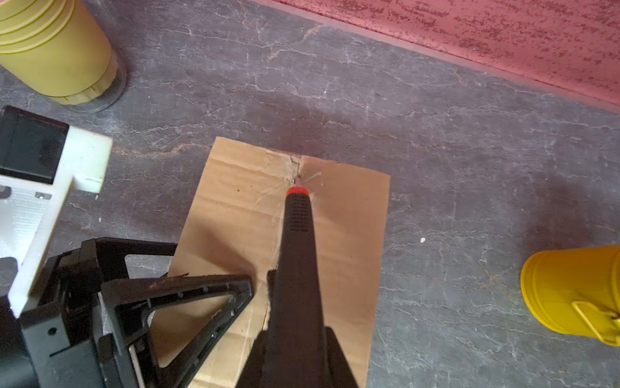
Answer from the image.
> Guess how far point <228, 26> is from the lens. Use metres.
0.421 metres
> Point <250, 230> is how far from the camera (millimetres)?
173 millimetres
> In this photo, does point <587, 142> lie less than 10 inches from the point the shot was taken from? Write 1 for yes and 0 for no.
0
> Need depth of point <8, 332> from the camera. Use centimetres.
11.6 centimetres
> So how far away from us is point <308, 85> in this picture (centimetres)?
40.6 centimetres
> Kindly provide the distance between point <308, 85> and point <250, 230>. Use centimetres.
29.4 centimetres
